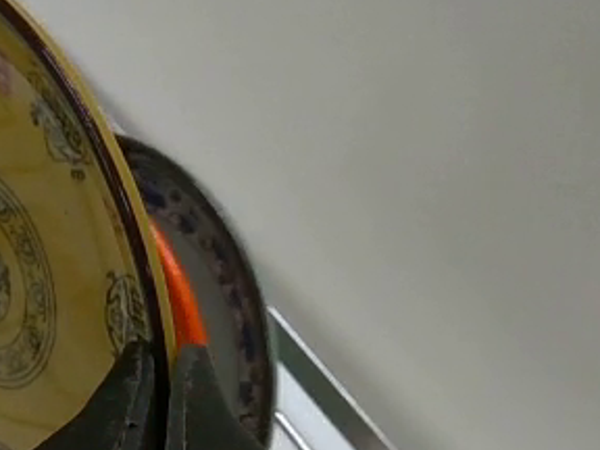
the spot at (53, 194) z-depth	15.9 cm
which nearer the spot at (246, 351) vs the spot at (169, 376)	The spot at (169, 376)
the spot at (423, 417) → the spot at (573, 217) length	14.2 cm
nearer the camera, the spot at (423, 417) or the spot at (221, 348)	The spot at (221, 348)
